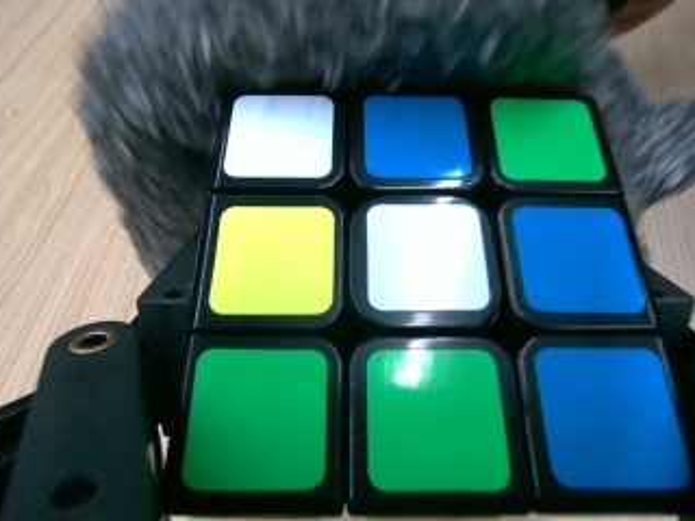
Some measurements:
<question>Distance of the scrambled puzzle cube near (x=418, y=294) from the lens? [mm] No need to be exact. Just the number.</question>
<answer>69</answer>
<question>Checking: how far is the surface at (x=5, y=285) from my camera right now? [mm] No need to be exact. Just the number.</question>
<answer>237</answer>
